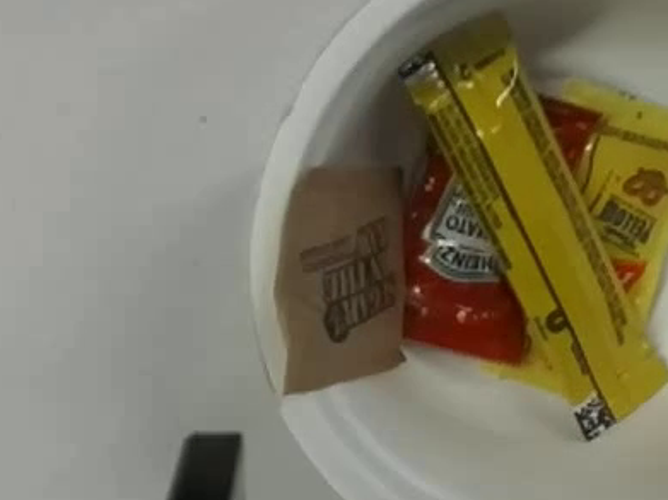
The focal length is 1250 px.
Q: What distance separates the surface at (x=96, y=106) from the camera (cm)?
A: Looks like 31.6 centimeters.
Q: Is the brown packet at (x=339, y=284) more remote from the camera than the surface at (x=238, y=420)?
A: No
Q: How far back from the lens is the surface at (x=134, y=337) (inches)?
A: I'd say 13.0 inches.
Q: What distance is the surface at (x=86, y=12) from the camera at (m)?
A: Roughly 0.311 meters from the viewpoint.
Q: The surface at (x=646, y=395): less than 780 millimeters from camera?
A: Yes
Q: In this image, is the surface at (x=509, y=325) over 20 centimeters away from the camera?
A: Yes
